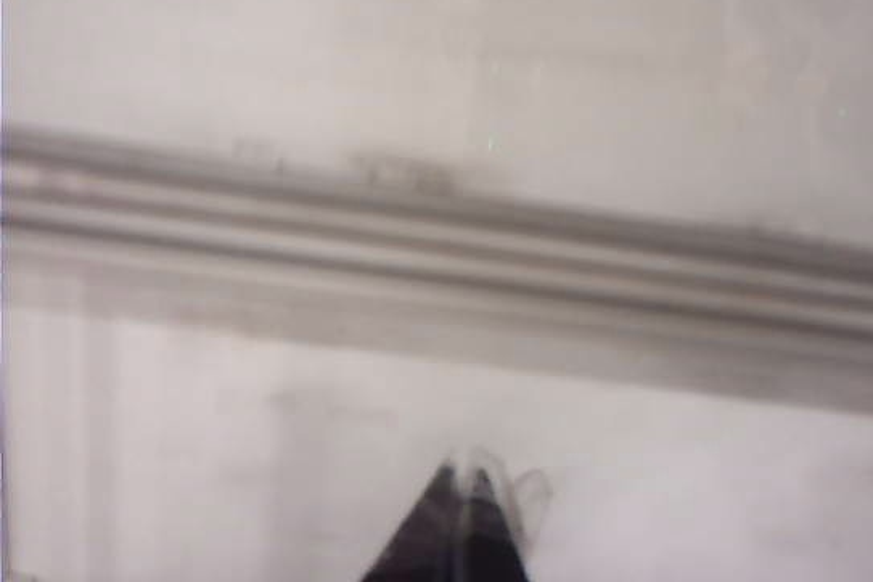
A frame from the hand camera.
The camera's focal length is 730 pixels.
The forward distance from the fingertips along the gripper's pointing direction to the tray at <531, 277> is 28.8 cm.
The left/right gap between the gripper fingers and the tray at <531, 277> measures 0.8 cm to the right.
